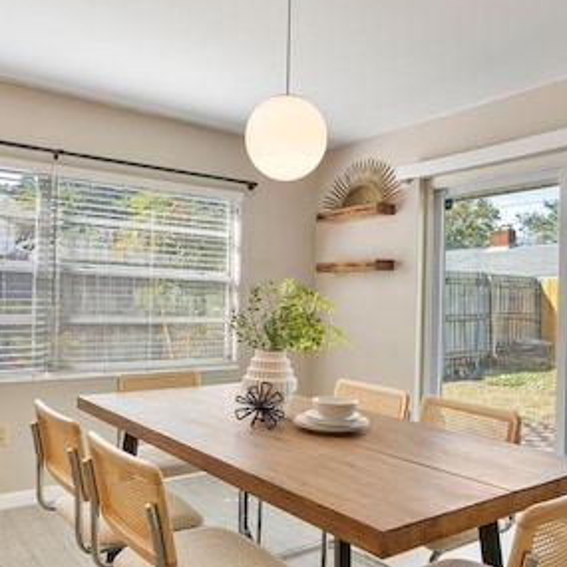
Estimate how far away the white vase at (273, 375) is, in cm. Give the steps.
Endpoints: (247, 365), (298, 388)
Physical size: about 20.7 cm
Size in the image = sqrt((298 - 247)^2 + (388 - 365)^2) = 56 px
Focal length: about 590 px
Distance from the camera = focal length * physical size / size in the image = 590 * 20.7 / 56 = 218.1 cm
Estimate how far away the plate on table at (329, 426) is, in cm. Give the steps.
Endpoints: (292, 420), (369, 424)
Physical size: about 26.3 cm
Size in the image = sqrt((369 - 292)^2 + (424 - 420)^2) = 77 px
Distance from the camera = focal length * physical size / size in the image = 590 * 26.3 / 77 = 201.5 cm
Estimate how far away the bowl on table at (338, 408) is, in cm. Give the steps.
Endpoints: (312, 408), (357, 408)
Physical size: about 15.3 cm
Size in the image = 357 - 312 = 45 px
Distance from the camera = focal length * physical size / size in the image = 590 * 15.3 / 45 = 200.6 cm
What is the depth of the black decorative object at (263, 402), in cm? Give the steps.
Endpoints: (233, 412), (285, 412)
Physical size: about 18.6 cm
Size in the image = 285 - 233 = 52 px
Distance from the camera = focal length * physical size / size in the image = 590 * 18.6 / 52 = 211.0 cm
